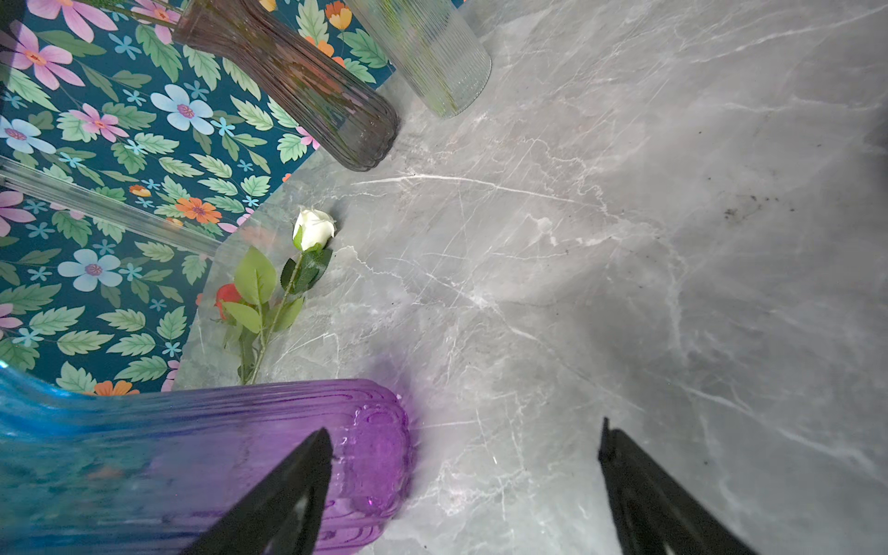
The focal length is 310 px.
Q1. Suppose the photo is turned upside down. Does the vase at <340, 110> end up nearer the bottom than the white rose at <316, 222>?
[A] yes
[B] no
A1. A

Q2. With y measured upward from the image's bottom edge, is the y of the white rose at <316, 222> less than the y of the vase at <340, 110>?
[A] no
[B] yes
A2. B

